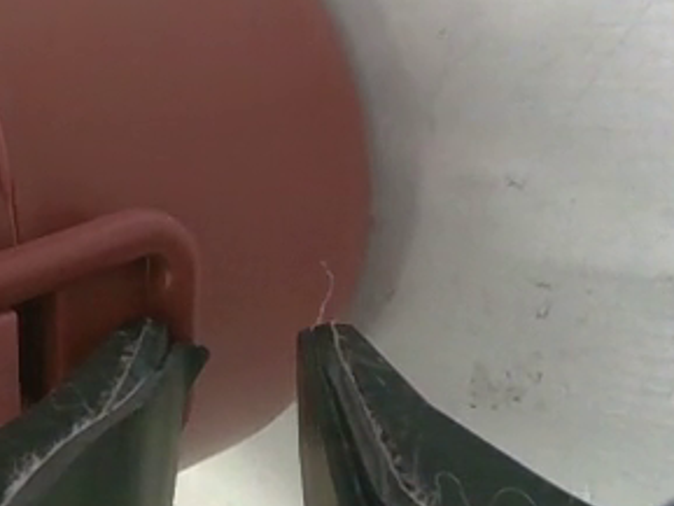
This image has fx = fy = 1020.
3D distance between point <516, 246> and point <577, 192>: 1.7 centimetres
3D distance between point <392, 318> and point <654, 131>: 7.3 centimetres
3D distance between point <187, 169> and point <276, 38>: 3.6 centimetres
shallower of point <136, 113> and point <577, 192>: Point <136, 113>
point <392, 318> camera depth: 22.4 centimetres
